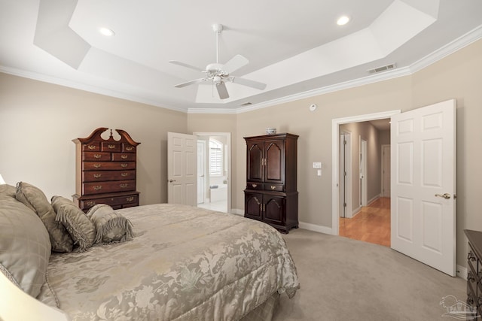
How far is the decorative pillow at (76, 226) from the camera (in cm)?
146.3
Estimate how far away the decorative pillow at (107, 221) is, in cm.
160.1
